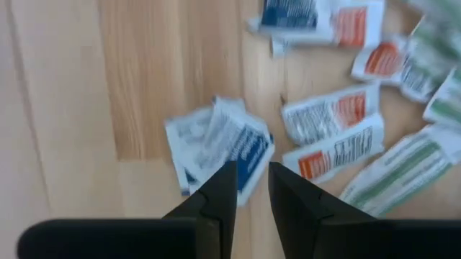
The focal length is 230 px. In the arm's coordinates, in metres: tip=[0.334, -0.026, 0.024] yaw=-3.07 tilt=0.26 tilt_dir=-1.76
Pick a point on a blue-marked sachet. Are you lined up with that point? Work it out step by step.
Blue-marked sachet: pixel (230, 150)
Spot straight below the gripper: (245, 155)
Gap right in the image ~ -0.009 m
Gap up in the image ~ 0.004 m
Image right, in the arm's axes = (cos(yaw), sin(yaw)) = (cos(-3.07), sin(-3.07)) = (-0.997, -0.072)
Image up, in the arm's axes = (-sin(yaw), cos(yaw)) = (0.072, -0.997)
Move = gap right * image right + gap up * image up = -0.009 * (-0.997, -0.072) + 0.004 * (0.072, -0.997) = (0.009, -0.003) m
New position = tip + move = (0.334, -0.026) + (0.009, -0.003) = (0.343, -0.029) m
Length of the move = sqrt(0.009**2 + (-0.003)**2) = 0.009 m
Lined up (within 0.02 m)? 0.009 < 0.02, so yes
